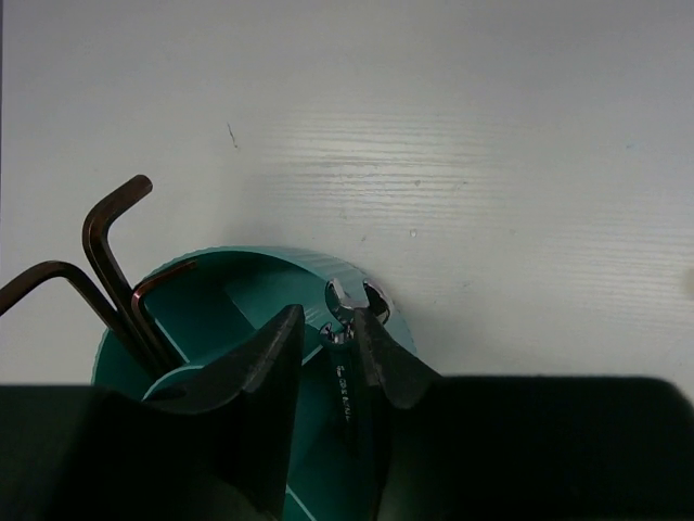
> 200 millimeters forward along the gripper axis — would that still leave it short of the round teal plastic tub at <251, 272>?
No.
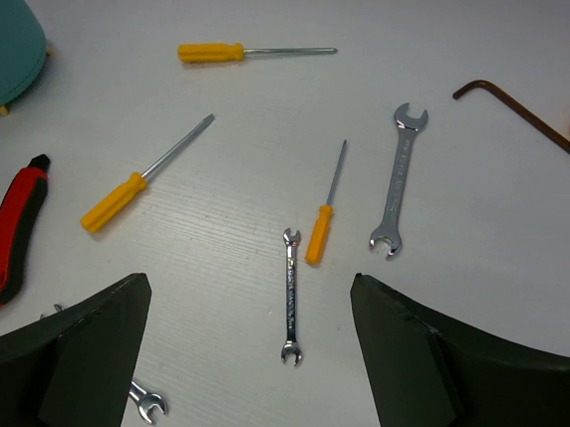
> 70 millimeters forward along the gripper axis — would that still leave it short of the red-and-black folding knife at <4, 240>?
Yes.
